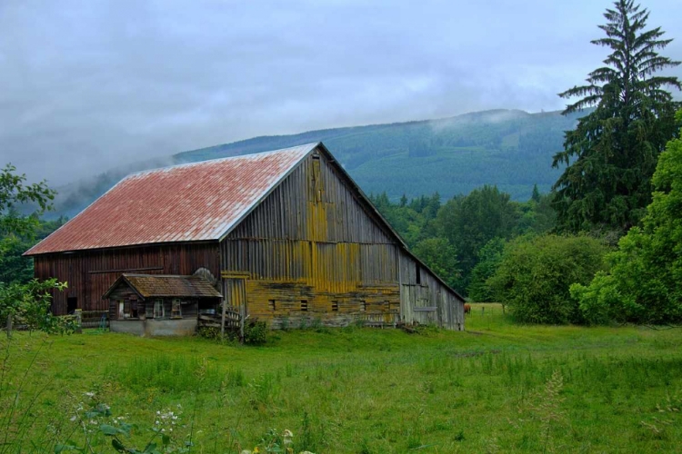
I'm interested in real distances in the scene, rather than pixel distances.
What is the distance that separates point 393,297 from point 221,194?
11824mm

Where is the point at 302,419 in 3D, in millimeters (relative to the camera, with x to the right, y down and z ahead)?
(-723, 3613, 14633)

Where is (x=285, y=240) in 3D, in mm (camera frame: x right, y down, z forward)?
(-2858, 685, 40656)

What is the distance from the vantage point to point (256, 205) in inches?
1533

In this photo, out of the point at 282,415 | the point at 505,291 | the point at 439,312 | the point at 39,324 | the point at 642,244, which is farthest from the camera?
the point at 505,291

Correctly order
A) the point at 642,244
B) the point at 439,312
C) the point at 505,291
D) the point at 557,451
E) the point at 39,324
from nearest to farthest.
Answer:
the point at 39,324 < the point at 557,451 < the point at 642,244 < the point at 439,312 < the point at 505,291

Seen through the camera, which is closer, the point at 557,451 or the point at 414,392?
the point at 557,451

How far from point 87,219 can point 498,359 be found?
3256 centimetres

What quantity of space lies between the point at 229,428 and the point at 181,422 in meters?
1.12

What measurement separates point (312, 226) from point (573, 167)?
85.6 feet

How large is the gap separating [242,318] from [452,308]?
54.3ft

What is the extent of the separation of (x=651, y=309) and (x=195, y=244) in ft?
77.5

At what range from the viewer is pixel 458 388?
18109 mm

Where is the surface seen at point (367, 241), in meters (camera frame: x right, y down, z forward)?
(1.54, 0.81, 44.97)

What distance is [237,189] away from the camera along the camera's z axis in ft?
136

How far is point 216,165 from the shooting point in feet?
154

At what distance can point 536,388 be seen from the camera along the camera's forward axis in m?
16.9

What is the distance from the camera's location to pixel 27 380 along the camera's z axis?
1806 cm

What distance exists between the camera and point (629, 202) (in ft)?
189

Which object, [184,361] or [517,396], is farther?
[184,361]

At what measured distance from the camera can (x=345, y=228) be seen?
4381 cm

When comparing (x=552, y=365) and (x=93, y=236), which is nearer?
(x=552, y=365)

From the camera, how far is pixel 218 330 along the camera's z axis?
1435 inches
